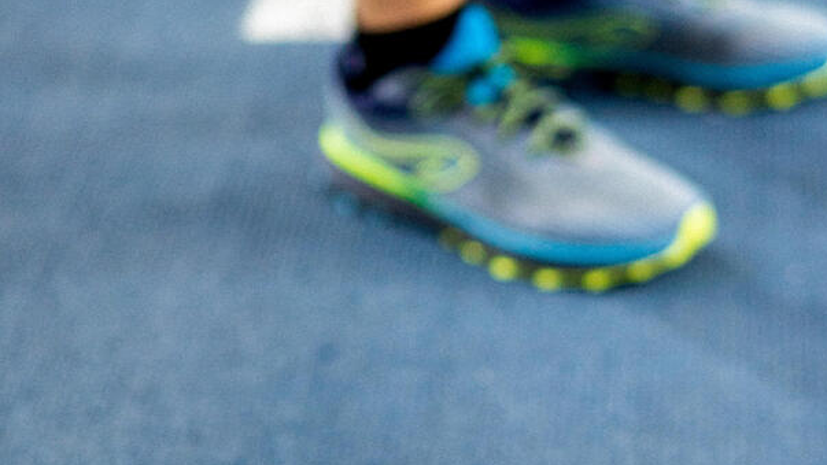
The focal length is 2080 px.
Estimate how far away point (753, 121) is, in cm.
150.6
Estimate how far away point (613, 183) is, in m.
1.359
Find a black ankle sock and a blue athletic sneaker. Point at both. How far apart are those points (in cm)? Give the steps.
Black ankle sock: pixel (394, 50), depth ≈ 136.7 cm
Blue athletic sneaker: pixel (510, 169), depth ≈ 136.6 cm
Difference in the image plane ≈ 11.0 cm
Depth difference = 136.7 - 136.6 = 0.1 cm
Straight-line distance = √(difference in the image plane² + depth difference²) = √(11.0² + 0.1²) = 11.0 cm
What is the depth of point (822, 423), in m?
1.248
